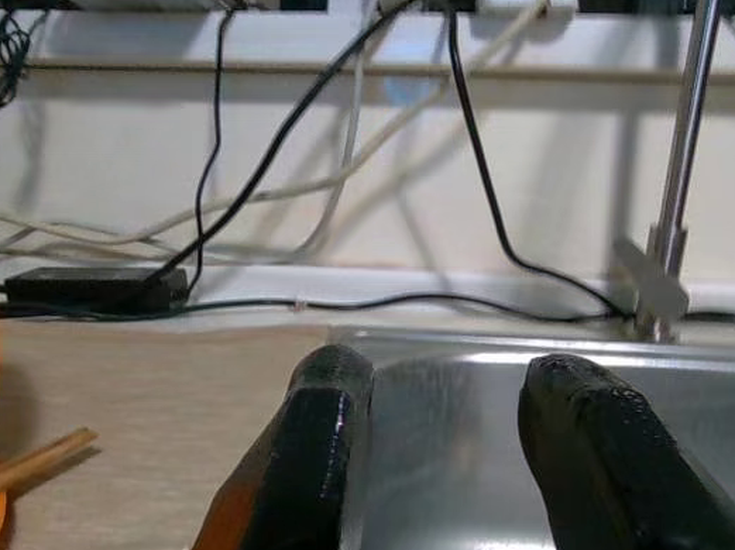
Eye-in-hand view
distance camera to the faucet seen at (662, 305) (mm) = 410
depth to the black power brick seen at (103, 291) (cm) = 46.4
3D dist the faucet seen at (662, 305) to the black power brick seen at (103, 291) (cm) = 43.9
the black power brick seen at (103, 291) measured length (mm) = 146
